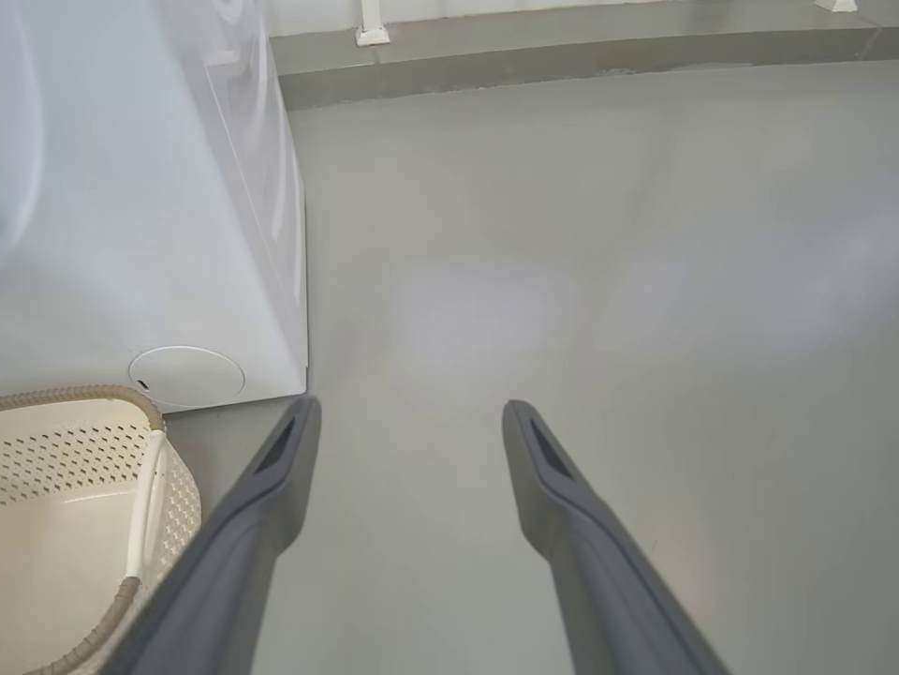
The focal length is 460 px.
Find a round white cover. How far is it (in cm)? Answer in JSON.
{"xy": [186, 375], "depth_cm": 42.3}
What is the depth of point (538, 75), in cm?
85.6
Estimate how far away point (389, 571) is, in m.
0.375
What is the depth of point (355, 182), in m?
0.713
